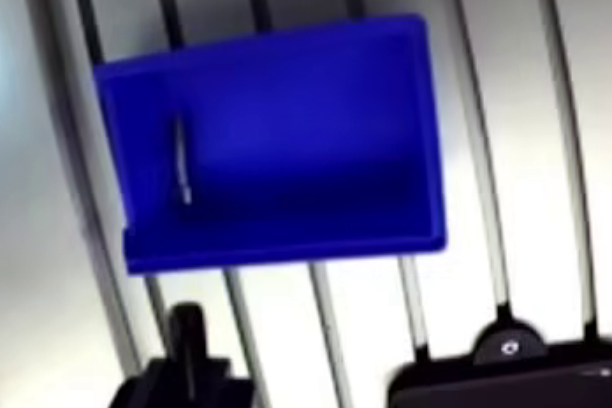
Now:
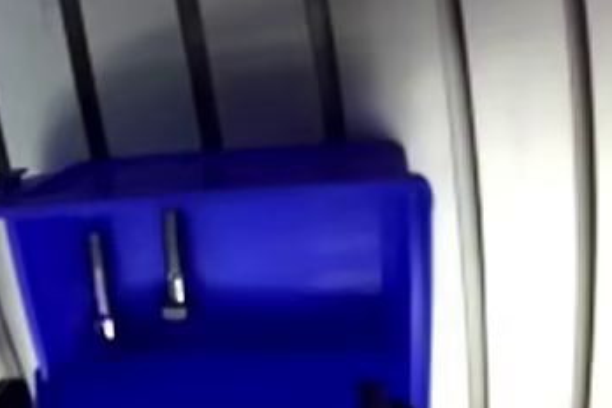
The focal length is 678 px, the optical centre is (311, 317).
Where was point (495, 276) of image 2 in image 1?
[496, 138]
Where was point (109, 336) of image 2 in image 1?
[187, 202]
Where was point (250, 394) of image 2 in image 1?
[303, 226]
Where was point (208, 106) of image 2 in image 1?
[266, 19]
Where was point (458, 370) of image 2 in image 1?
[475, 222]
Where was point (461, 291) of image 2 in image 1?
[470, 152]
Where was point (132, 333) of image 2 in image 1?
[207, 200]
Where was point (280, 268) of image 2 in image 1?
[325, 138]
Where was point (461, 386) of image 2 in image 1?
[479, 236]
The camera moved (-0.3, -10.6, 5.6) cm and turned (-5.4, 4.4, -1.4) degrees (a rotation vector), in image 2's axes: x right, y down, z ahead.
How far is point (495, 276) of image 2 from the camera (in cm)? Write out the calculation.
In image 1: (496, 138)
Lens distortion: too large to triangulate
Depth by eye: about 27.7 cm
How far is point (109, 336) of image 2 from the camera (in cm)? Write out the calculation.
In image 1: (187, 202)
Lens distortion: too large to triangulate
Depth by eye: about 29.1 cm
